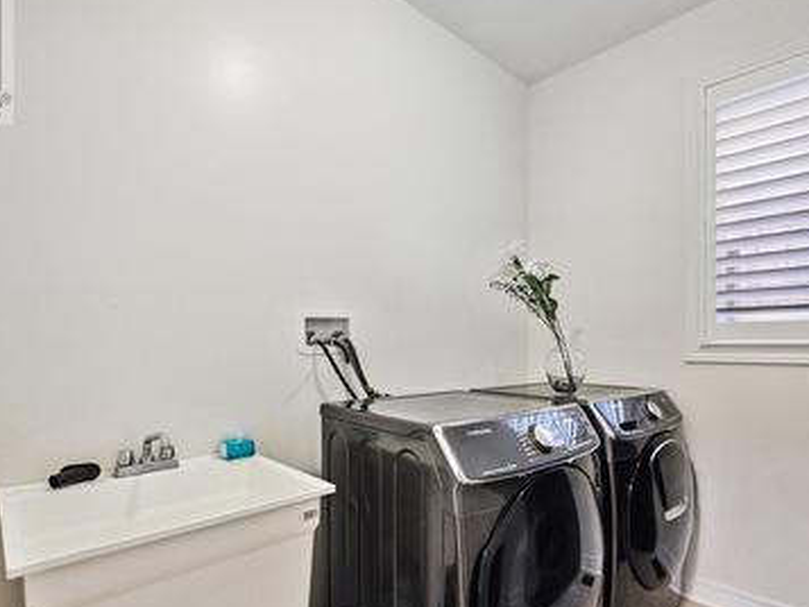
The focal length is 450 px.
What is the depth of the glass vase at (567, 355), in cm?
194.2
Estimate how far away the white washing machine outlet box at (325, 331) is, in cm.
166.6
